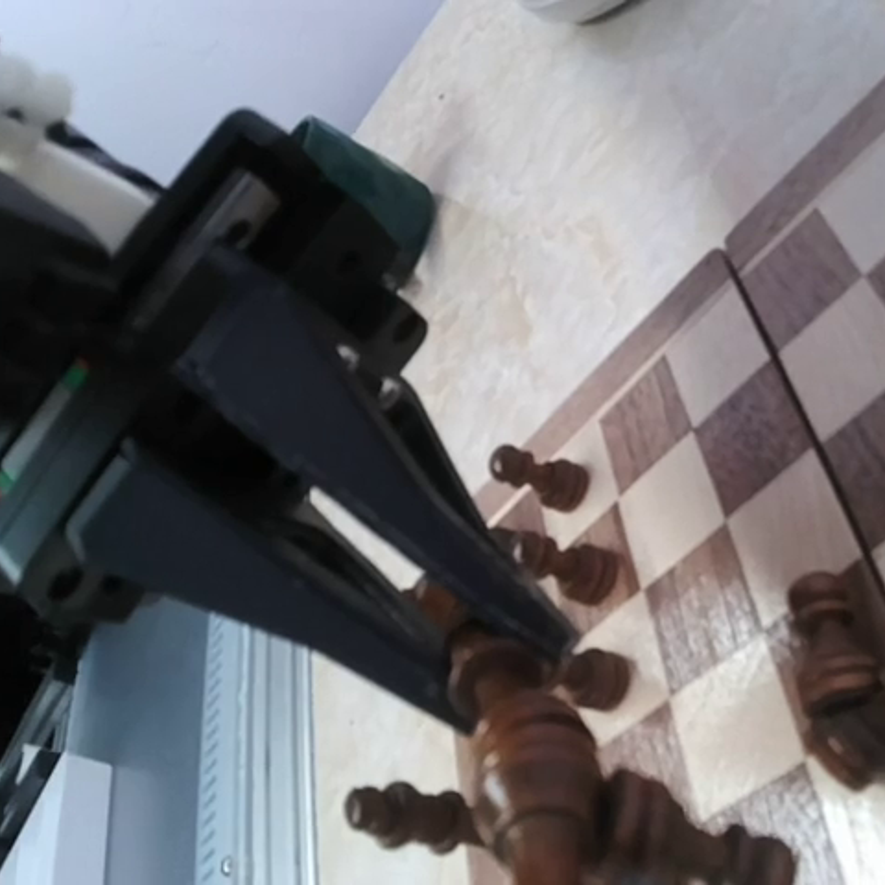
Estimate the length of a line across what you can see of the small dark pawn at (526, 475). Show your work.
Actual span ≈ 2.9 cm
Opposite edges: (490, 466), (584, 491)
Apparent span = sqrt((584 - 490)^2 + (491 - 466)^2) = 97 px
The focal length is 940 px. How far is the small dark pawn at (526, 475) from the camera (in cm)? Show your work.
Distance from the camera = focal length * actual span / apparent span = 940 * 2.9 / 97 = 28.1 cm
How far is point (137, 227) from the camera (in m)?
0.156
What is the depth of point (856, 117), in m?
0.231
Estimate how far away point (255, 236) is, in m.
0.167
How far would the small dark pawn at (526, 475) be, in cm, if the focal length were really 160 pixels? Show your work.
Distance from the camera = focal length * actual span / apparent span = 160 * 2.9 / 97 = 4.8 cm
